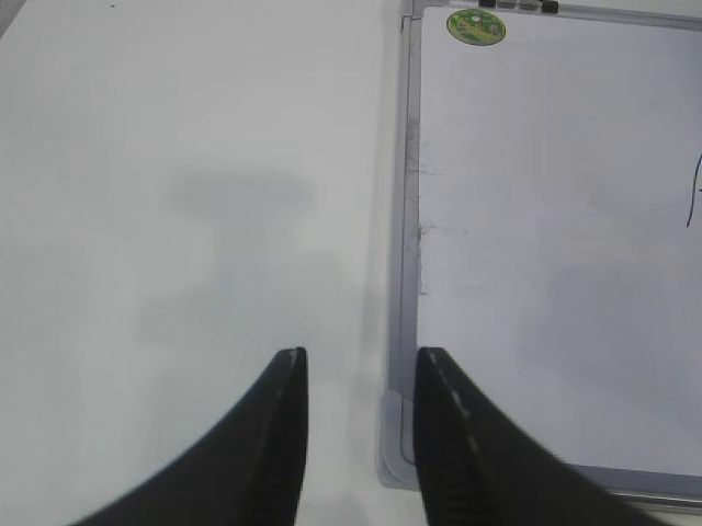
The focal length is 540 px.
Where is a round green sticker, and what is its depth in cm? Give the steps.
Location: (474, 26)
Endpoints: (448, 27), (505, 27)
Size in pixels = 505 - 448 = 57 px
Physical size ~ 4.9 cm
Distance from the camera = focal length * physical size / size in pixels = 540 * 4.9 / 57 = 46.4 cm
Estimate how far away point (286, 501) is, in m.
0.094
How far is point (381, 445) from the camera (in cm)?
26.1
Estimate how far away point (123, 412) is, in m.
0.273
